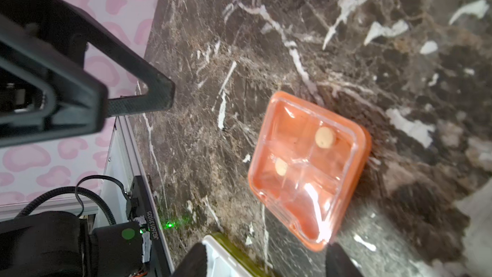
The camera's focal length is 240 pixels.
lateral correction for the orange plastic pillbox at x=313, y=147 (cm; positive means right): 2.8
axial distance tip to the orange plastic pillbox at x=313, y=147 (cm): 5.2
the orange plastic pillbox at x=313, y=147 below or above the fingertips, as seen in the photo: above
